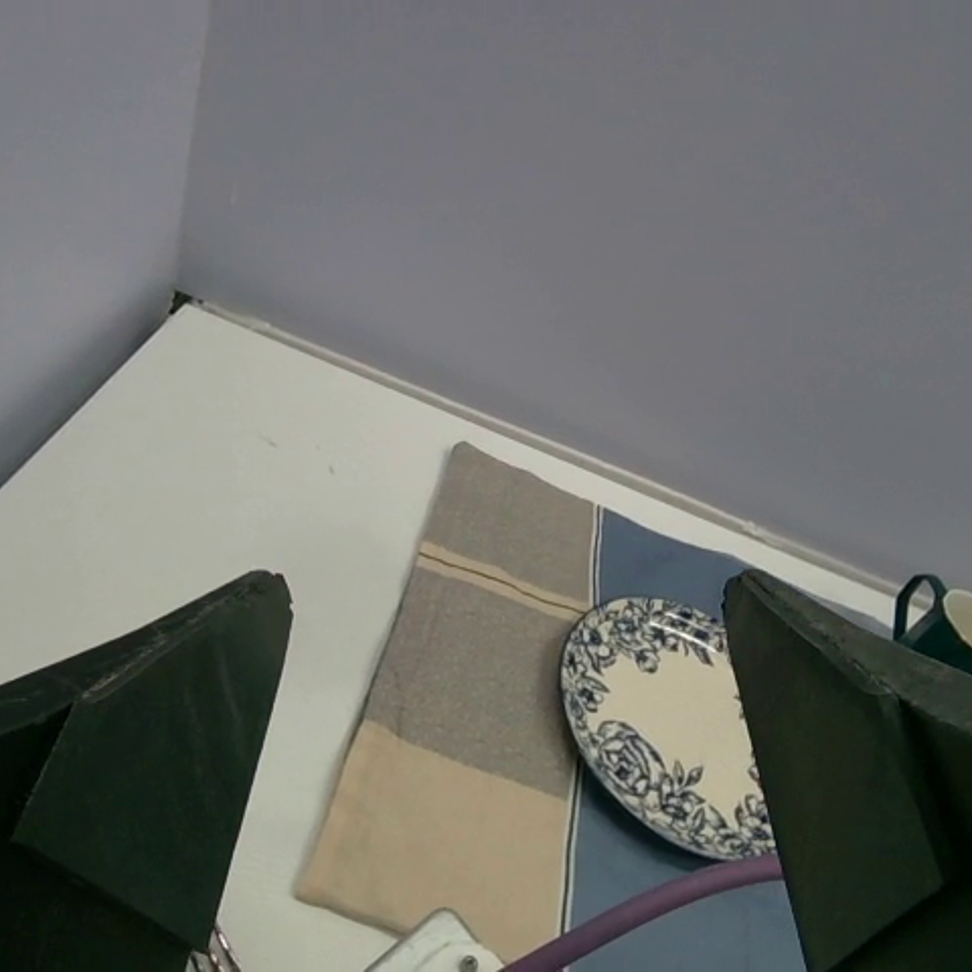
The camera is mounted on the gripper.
tool tip to the placemat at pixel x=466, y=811: 36 cm
